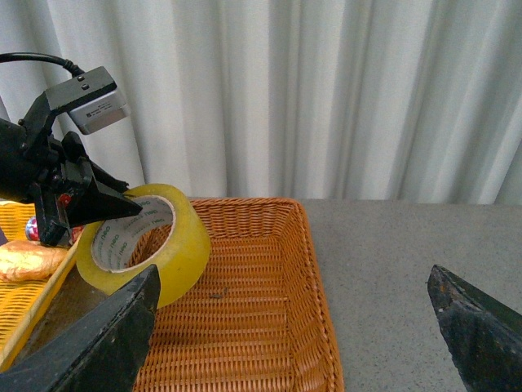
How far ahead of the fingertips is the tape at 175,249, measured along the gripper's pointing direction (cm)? For the fingertips to be even with the tape at 175,249, the arm must advance 13.8cm.
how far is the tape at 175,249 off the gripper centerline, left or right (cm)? To line the gripper up with the tape at 175,249, it needs to move 8.0cm to the left.
